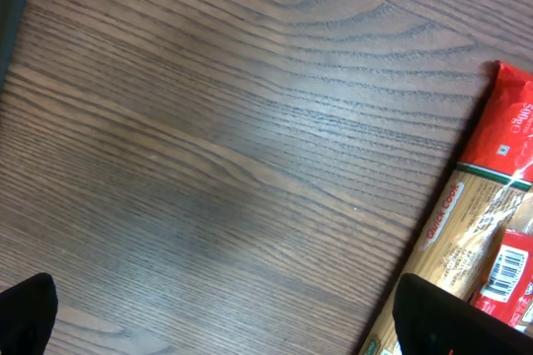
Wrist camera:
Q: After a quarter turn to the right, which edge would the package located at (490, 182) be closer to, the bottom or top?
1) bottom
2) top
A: 1) bottom
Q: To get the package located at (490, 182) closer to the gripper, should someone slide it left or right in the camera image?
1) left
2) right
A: 1) left
